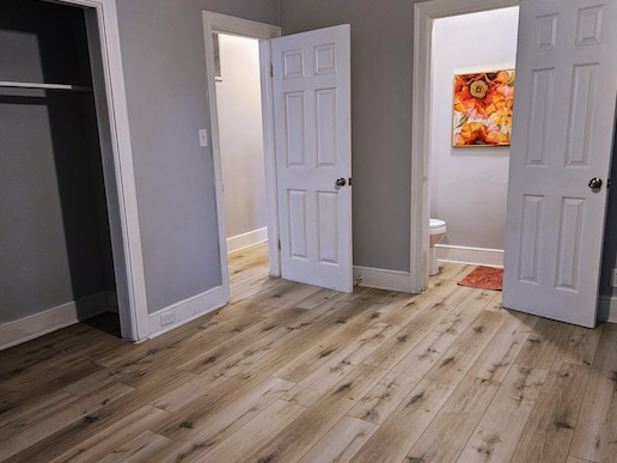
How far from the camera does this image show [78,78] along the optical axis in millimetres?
3459

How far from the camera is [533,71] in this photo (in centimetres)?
324

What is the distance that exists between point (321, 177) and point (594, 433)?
2.50 meters

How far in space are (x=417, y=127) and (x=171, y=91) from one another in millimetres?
1785

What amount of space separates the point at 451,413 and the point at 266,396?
2.92ft

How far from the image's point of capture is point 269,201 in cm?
441

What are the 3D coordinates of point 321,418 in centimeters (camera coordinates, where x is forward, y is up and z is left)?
(232, -86, -6)

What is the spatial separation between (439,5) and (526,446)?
2842mm

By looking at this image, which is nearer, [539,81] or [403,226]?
[539,81]

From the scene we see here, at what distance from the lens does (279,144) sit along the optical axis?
13.8ft

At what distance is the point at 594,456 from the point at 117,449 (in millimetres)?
1947

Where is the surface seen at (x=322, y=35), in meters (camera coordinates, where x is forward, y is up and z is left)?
(3.81, 1.46, -0.10)

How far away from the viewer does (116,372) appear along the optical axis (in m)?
2.79

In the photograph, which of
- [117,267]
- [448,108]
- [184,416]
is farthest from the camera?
[448,108]

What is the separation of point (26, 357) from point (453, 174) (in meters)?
3.81

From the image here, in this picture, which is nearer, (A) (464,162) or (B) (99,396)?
(B) (99,396)

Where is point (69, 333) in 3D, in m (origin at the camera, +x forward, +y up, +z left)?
(3.37, -0.70, 1.65)

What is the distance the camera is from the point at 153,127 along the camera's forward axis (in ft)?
10.4

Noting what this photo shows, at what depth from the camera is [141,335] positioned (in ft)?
10.5

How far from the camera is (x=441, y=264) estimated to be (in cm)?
483

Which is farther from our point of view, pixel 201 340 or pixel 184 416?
pixel 201 340

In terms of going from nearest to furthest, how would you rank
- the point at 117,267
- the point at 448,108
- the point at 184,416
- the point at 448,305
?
1. the point at 184,416
2. the point at 117,267
3. the point at 448,305
4. the point at 448,108

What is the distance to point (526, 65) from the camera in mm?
3261
